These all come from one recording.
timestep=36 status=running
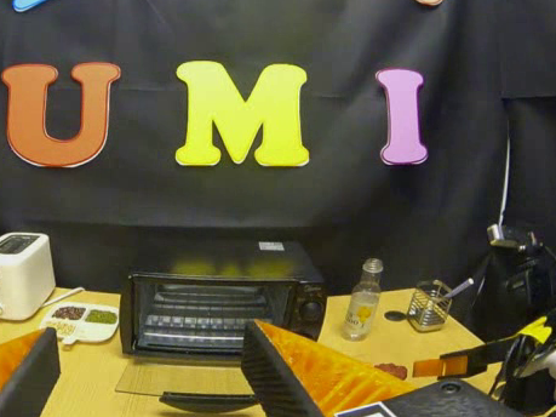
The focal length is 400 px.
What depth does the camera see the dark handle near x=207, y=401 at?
Around 18.2in.

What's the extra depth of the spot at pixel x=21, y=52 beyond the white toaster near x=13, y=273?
Around 5.2in.

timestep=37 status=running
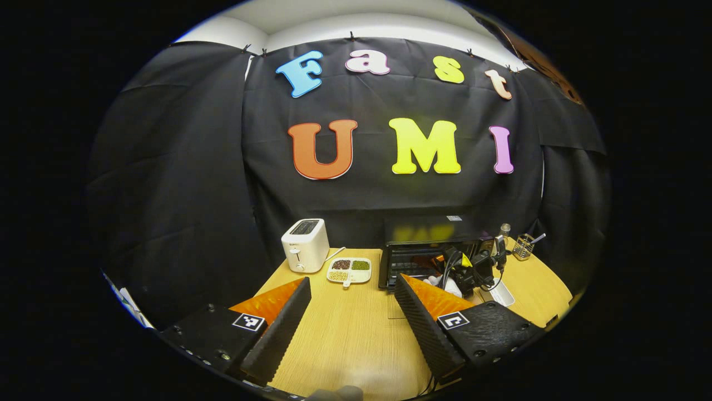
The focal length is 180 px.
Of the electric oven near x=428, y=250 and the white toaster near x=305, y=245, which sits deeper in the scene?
The white toaster.

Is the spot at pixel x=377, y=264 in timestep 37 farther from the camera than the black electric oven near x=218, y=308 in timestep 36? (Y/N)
N.

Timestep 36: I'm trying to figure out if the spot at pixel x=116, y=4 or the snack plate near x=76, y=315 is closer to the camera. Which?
The snack plate near x=76, y=315.

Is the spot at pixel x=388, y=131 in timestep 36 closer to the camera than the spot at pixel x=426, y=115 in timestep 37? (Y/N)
N.

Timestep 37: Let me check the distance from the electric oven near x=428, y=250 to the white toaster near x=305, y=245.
Around 14.3in.

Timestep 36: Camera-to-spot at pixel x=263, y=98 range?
Around 35.7in.

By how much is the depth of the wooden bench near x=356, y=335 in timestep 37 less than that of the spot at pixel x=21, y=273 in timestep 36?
11.2in.

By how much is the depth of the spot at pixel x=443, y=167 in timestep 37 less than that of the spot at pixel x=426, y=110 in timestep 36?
11.5in.

